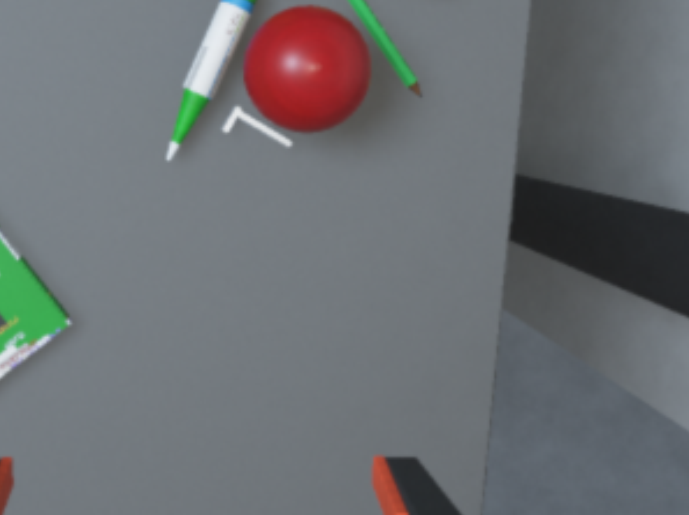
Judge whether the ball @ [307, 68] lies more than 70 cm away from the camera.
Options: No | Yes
No
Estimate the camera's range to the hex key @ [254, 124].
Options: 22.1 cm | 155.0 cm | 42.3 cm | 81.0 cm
42.3 cm
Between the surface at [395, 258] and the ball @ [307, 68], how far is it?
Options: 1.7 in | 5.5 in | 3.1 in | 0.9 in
5.5 in
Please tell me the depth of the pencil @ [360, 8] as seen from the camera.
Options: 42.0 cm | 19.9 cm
42.0 cm
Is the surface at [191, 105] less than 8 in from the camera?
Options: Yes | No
No
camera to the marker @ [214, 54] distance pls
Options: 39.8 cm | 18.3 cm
39.8 cm
